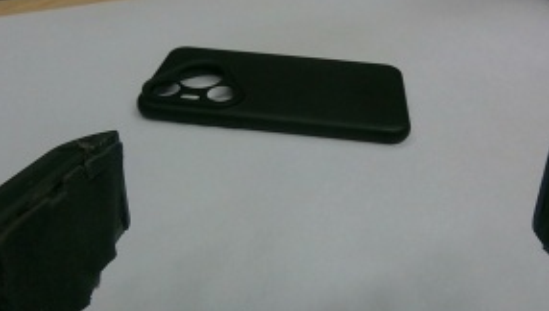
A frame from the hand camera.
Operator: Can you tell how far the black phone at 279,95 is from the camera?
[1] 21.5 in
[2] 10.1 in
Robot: 2
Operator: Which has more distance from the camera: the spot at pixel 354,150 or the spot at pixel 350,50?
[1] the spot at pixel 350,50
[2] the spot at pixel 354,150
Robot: 1
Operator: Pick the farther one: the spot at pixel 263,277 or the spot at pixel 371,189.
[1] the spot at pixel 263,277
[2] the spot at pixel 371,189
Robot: 2
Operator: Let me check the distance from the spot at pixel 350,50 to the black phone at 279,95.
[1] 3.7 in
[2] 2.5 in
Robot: 1
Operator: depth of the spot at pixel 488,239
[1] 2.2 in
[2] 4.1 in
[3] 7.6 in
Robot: 3
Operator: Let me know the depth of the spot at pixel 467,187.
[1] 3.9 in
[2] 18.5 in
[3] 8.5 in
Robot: 3
